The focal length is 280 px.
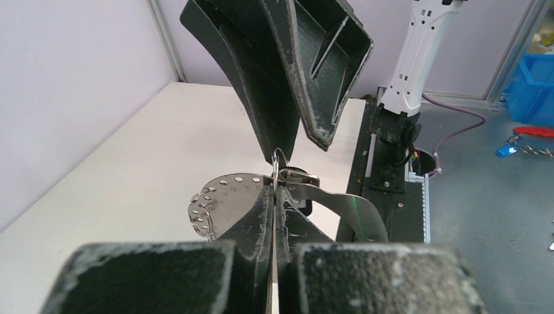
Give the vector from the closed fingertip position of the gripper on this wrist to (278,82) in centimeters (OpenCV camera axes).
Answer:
(0.2, -6.7, 3.6)

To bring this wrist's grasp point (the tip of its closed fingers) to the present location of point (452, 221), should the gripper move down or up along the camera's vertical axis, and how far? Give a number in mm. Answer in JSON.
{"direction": "down", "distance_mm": 101}

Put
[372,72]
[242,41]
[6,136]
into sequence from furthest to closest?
[372,72]
[6,136]
[242,41]

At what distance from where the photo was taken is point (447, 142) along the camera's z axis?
67.2 centimetres

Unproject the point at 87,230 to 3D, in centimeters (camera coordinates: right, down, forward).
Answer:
(-40.8, 15.5, 59.6)

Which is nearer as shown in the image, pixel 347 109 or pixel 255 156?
pixel 255 156

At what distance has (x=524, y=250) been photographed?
47.0 centimetres

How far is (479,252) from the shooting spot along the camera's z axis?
1.562ft

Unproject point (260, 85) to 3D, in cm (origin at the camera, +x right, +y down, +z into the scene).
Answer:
(-1.1, -4.5, 17.4)

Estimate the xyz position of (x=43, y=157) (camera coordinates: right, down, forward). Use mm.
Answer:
(-571, 0, 676)

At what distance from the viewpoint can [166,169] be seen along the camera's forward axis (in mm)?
709

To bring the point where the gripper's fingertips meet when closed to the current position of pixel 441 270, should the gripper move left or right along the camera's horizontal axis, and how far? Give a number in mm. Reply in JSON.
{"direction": "right", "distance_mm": 20}

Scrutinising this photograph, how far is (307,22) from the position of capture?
0.160 m

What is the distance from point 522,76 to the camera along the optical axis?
0.658 metres

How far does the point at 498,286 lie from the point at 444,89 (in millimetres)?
557

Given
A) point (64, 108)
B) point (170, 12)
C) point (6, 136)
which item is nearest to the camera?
point (6, 136)

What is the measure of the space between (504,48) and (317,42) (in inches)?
30.74

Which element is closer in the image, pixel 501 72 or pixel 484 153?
pixel 484 153

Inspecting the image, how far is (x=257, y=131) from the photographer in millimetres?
160

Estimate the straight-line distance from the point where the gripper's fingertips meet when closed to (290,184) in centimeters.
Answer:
1.0

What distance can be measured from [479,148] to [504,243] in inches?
9.72

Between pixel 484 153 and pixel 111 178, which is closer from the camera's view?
pixel 484 153

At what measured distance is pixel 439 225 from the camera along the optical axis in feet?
1.704

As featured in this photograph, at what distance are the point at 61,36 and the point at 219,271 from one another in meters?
0.876

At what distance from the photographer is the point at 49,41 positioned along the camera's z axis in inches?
25.58

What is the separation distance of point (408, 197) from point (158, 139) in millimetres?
667

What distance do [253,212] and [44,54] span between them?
2.627 feet
